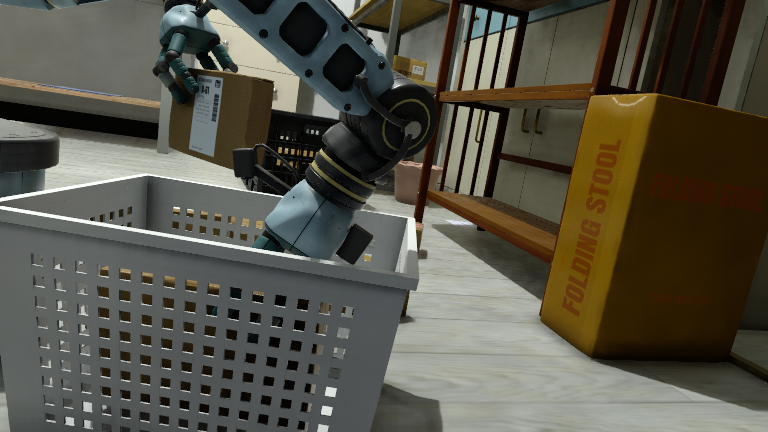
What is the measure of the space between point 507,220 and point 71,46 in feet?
9.492

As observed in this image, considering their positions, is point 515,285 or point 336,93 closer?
point 336,93

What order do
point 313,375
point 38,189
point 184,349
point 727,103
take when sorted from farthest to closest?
point 727,103 > point 38,189 > point 184,349 > point 313,375

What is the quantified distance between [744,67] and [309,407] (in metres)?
1.016

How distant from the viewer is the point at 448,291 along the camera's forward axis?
1033mm

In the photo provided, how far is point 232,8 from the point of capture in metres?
0.304

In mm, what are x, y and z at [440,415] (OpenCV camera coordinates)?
(65, 231, 573)

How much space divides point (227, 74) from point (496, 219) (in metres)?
0.812

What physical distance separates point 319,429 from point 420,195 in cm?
123.7

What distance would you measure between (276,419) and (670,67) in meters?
1.235

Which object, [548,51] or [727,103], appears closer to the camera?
[727,103]

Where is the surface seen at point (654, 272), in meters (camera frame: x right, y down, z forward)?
(0.433, 0.090, 0.791)

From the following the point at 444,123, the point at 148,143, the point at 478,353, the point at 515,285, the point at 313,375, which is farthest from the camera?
the point at 148,143

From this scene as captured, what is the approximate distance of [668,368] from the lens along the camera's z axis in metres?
0.816

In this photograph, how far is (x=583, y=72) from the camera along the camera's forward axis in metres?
1.403

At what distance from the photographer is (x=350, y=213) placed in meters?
0.429

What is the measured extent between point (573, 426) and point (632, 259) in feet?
0.996

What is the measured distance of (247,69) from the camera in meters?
2.772

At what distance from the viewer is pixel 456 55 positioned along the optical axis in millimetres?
2362

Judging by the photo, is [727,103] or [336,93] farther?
[727,103]

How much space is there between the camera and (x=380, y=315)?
0.381 meters

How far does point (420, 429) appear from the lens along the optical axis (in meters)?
0.540

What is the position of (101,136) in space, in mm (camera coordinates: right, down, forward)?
(-1619, -456, 2834)
